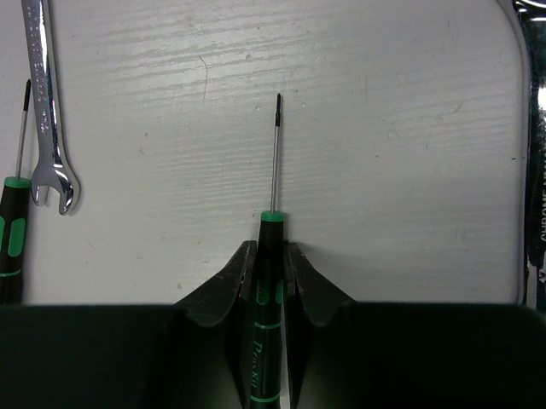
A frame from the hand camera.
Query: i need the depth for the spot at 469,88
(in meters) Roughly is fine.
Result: 0.13 meters.
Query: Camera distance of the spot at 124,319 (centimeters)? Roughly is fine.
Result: 3 centimeters.
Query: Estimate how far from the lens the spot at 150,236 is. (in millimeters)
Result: 163 millimeters.
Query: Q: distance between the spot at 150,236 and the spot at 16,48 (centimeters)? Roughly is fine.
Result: 11 centimeters.
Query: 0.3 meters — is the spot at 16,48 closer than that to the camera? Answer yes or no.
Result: Yes.
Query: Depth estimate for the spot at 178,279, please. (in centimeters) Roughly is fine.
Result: 16 centimeters.
